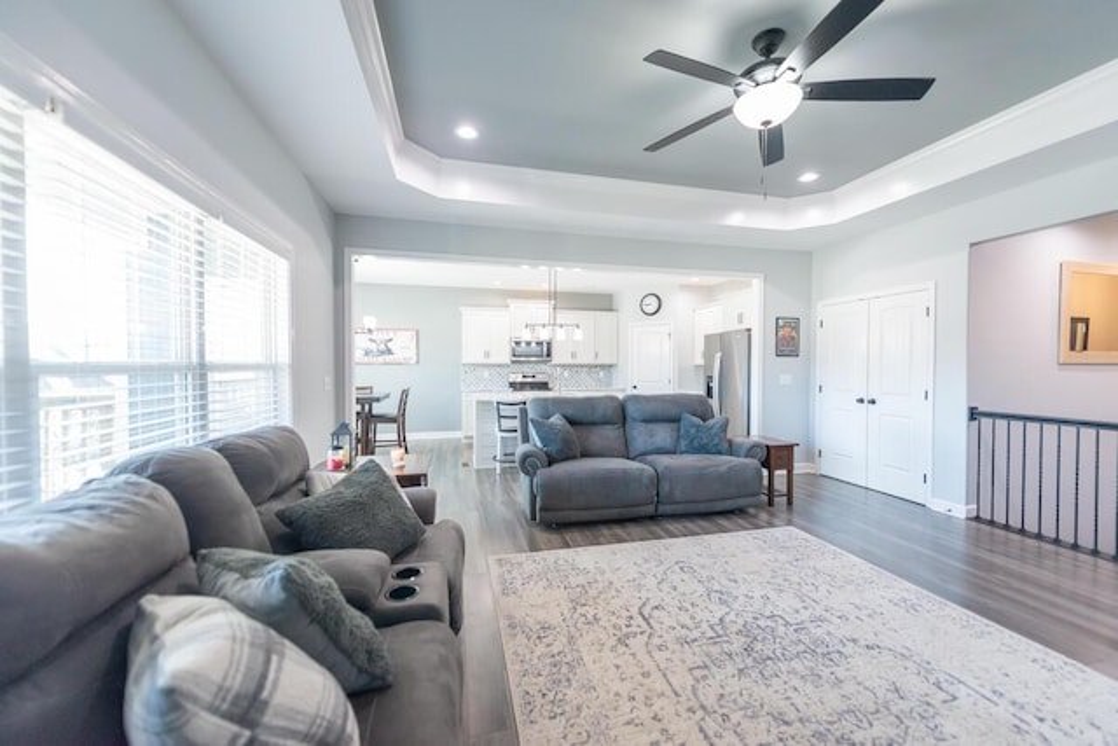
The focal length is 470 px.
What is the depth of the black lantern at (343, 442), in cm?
311.4
